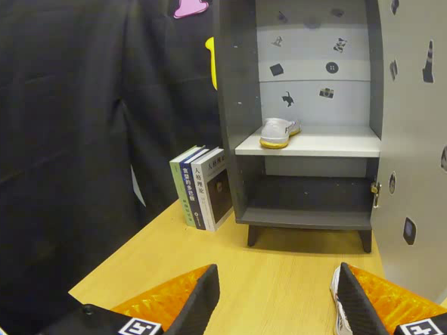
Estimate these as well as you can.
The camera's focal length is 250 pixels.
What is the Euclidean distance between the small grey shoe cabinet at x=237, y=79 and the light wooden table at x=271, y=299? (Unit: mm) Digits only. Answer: 581
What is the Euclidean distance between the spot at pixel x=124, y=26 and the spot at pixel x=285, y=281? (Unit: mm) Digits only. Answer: 1181
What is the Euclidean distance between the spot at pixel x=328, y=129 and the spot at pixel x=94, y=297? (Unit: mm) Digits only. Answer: 866
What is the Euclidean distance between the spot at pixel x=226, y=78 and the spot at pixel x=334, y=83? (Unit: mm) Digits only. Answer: 353
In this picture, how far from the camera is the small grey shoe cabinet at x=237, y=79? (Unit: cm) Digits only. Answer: 55.6
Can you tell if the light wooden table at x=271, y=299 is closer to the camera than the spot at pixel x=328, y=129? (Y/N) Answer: Y
